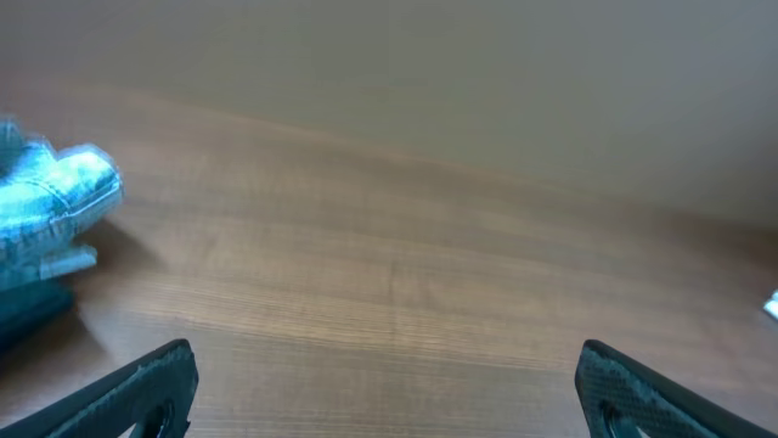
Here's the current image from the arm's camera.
Please report the left/right offset of the denim garment near 61,187 from the gripper. In cm, please.
For the denim garment near 61,187: 21.0 cm left.
The denim garment near 61,187: how far in front of the fingers, along the direction the hand points, in cm?
Approx. 16.2 cm.
